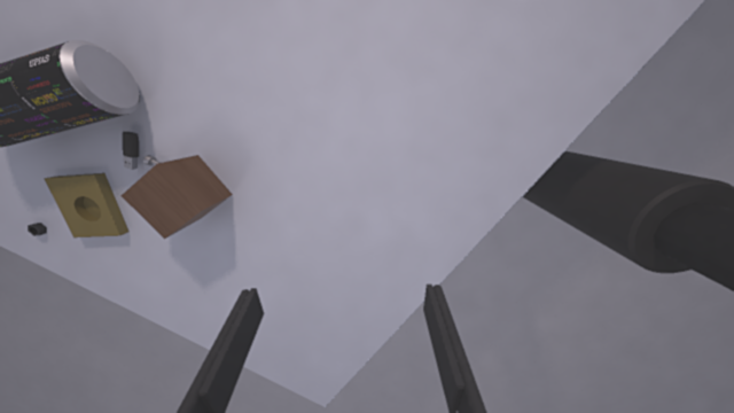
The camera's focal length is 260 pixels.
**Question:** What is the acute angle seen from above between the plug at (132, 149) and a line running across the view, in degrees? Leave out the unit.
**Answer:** 74

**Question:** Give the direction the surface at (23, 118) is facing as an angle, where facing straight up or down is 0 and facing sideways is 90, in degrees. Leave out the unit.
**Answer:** 39

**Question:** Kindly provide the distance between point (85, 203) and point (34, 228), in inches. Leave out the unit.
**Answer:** 3.0

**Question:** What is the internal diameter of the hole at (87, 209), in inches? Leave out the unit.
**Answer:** 1.1

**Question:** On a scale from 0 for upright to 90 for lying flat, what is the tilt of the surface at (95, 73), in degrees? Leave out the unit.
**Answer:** 0

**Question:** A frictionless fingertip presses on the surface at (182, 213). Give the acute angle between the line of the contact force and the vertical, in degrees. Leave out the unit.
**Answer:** 1

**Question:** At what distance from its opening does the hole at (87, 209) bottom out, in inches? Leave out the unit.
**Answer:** 0.3

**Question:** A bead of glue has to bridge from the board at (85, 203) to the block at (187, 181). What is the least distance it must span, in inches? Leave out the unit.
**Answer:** 2.4

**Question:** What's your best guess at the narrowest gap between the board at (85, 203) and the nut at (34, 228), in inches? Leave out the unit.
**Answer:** 1.6

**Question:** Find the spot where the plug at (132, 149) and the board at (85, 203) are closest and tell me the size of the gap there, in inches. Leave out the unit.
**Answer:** 1.3

